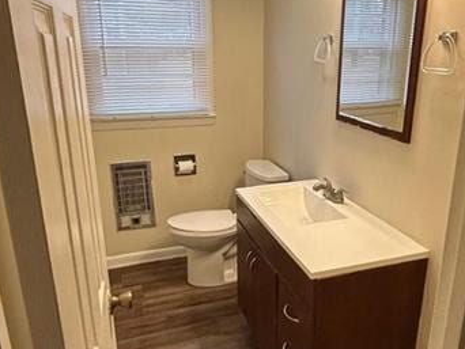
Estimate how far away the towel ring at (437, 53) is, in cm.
137.5
